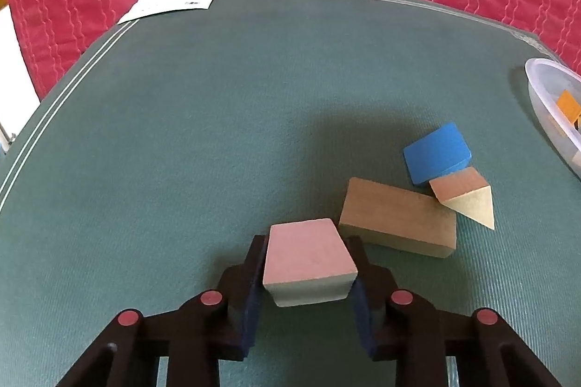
Q1. Rejecting the object shown lower in the frame, which of the pale wooden block at (308, 263) or the wooden wedge would be chosen?
A1. the wooden wedge

Q2. For the blue block at (436, 151) and the pale wooden block at (308, 263) to be equally far from the camera by moving only the blue block at (436, 151), should the blue block at (436, 151) go away from the camera or toward the camera?
A2. toward the camera

Q3. In the image, which direction should the wooden wedge be nudged to increase its distance from the pale wooden block at (308, 263), right or left?
A3. right

Q4. Would the wooden wedge get closer to the centre if the camera's view shifted right?
A4. yes

Q5. Suppose the long wooden block at (398, 216) stays put and the pale wooden block at (308, 263) gets nudged toward it. Seen from the camera, does the pale wooden block at (308, 263) slide right or left?
A5. right

